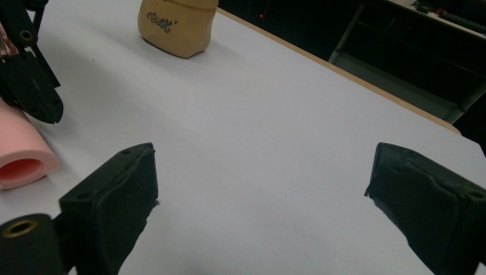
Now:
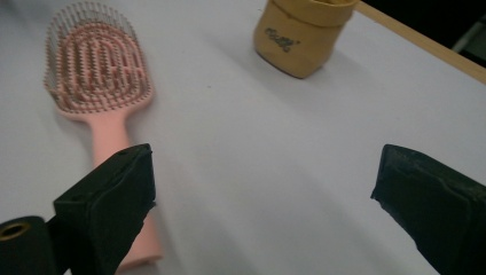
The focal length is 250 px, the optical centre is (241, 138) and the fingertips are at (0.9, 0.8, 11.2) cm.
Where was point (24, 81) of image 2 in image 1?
out of view
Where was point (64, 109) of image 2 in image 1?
out of view
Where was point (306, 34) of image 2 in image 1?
[181, 15]
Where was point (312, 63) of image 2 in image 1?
[192, 42]
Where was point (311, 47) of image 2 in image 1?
[188, 26]
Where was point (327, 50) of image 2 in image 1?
[204, 31]
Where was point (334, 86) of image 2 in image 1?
[219, 67]
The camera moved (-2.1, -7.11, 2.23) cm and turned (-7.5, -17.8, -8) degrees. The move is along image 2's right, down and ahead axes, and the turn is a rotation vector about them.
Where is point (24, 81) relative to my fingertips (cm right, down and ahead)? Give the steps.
Match in image 1: out of view, so can't triangulate
Depth ≈ 20.3 cm
Right of the camera ≈ -17.9 cm
Down from the camera ≈ -4.6 cm
From the fingertips = (right, down, depth) - fingertips = (-17.9, -4.6, 20.3) - (0.9, 0.8, 11.2) = (-18.8, -5.4, 9.1) cm
Is that point where the fingertips would close? no
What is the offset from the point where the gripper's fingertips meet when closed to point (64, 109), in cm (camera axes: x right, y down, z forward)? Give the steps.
Match in image 1: out of view, so can't triangulate
Depth ≈ 17.8 cm
Right of the camera ≈ -12.8 cm
Down from the camera ≈ -2.1 cm
From the fingertips = (right, down, depth) - fingertips = (-12.8, -2.1, 17.8) - (0.9, 0.8, 11.2) = (-13.7, -2.9, 6.6) cm
Is that point where the fingertips would close? no
